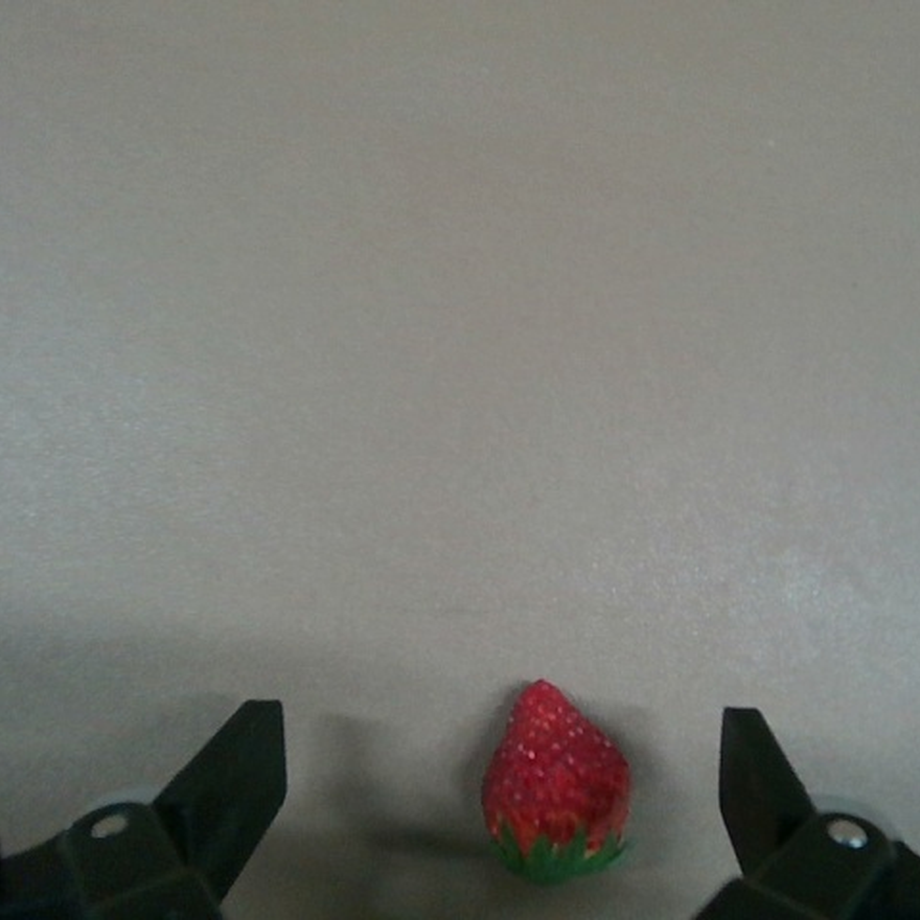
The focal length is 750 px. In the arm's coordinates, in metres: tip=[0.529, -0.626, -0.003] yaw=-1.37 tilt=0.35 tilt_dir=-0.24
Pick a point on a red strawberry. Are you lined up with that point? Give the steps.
Red strawberry: pixel (554, 800)
Going straight down, the gripper lands at: (503, 749)
Gap right in the image ≈ 0.009 m
Gap up in the image ≈ -0.008 m
Image right, in the arm's axes = (cos(yaw), sin(yaw)) = (cos(-1.37), sin(-1.37)) = (0.199, -0.980)
Image up, in the arm's axes = (-sin(yaw), cos(yaw)) = (0.980, 0.199)
Move = gap right × image right + gap up × image up = 0.009 × (0.199, -0.980) + (-0.008) × (0.980, 0.199) = (-0.006, -0.010) m
Target = tip + move = (0.529, -0.626) + (-0.006, -0.010) = (0.523, -0.636) m
Distance to move = √((-0.006)² + (-0.010)²) = 0.012 m
Lined up (within 0.02 m)? 0.012 < 0.02, so yes
